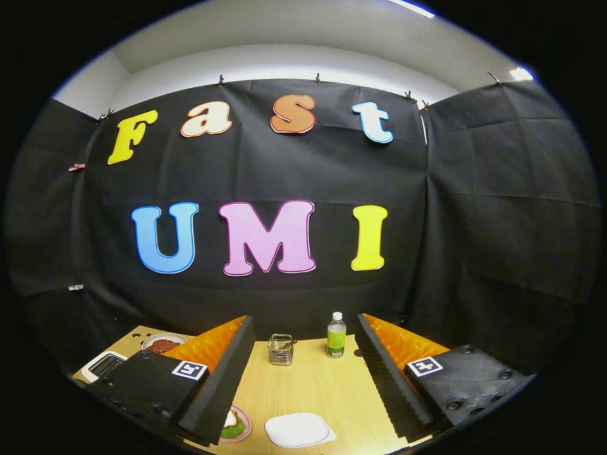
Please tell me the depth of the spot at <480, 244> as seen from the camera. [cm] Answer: 61.4 cm
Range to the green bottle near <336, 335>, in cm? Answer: 54.6 cm
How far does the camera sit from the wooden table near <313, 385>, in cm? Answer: 43.6 cm
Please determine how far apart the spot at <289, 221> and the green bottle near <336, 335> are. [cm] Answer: 48.7 cm
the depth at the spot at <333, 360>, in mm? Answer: 572 mm
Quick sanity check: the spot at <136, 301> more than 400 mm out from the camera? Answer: yes
